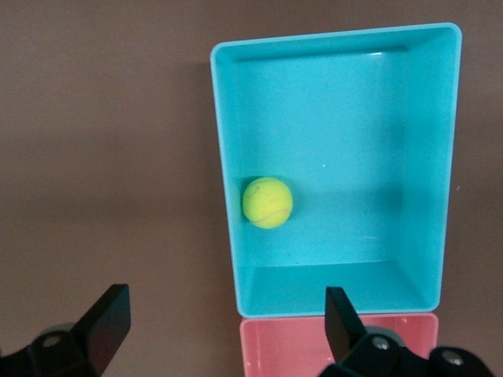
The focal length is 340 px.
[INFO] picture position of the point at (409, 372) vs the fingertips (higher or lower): lower
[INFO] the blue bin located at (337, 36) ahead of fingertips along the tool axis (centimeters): 17.5
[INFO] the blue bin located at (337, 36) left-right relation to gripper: right
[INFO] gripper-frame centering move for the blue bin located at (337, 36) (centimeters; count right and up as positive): 9.4, 17.1
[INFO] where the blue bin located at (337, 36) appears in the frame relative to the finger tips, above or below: above
